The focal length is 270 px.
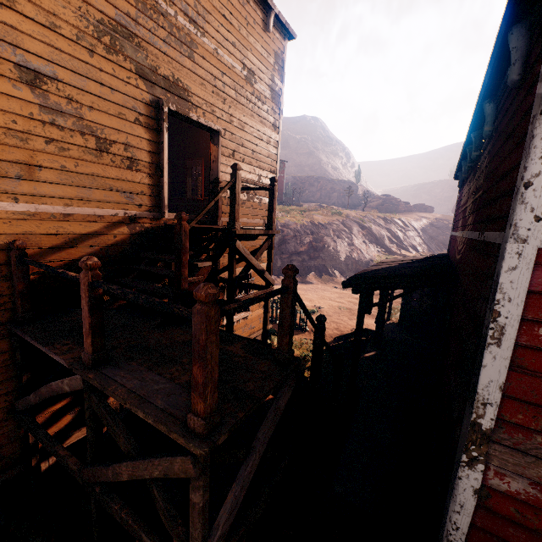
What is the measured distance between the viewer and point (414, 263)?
834cm

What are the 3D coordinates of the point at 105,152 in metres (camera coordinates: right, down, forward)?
(-2.90, -2.09, 4.75)

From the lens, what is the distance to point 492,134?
3.99 m

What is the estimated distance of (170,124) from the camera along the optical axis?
11.8 meters

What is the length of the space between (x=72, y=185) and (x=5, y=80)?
1437 millimetres

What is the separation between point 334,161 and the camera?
2921 inches

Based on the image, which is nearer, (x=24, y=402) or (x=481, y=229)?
(x=481, y=229)

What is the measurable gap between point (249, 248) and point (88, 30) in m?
5.96

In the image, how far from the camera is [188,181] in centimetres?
1180

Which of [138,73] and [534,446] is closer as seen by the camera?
[534,446]

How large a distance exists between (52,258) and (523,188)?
19.1ft

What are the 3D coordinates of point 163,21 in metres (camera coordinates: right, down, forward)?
(-2.10, -4.89, 5.31)

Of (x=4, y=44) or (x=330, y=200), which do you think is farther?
(x=330, y=200)

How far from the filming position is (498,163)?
10.2 ft

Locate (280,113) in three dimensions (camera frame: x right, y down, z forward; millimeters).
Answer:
(333, -5396, 9258)

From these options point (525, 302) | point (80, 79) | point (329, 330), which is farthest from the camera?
point (329, 330)

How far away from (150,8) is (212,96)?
1895 millimetres

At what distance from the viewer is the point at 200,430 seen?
2.06 meters

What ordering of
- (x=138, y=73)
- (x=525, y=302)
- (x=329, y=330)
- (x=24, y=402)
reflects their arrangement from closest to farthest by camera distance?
(x=525, y=302), (x=24, y=402), (x=138, y=73), (x=329, y=330)

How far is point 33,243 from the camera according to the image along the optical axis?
4.08 metres

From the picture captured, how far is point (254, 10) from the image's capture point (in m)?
7.45

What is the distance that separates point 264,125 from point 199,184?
4.13 meters

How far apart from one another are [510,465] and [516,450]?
145mm
